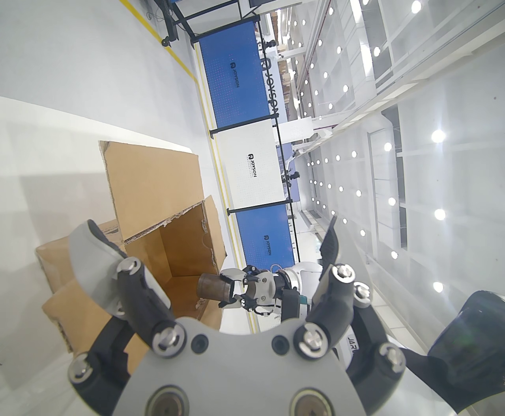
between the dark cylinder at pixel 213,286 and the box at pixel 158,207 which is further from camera The dark cylinder is further.
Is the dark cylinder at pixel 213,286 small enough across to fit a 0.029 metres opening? No
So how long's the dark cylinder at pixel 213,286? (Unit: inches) It's 2.8 inches long.
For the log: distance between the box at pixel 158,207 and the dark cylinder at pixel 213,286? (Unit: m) Around 0.192 metres.
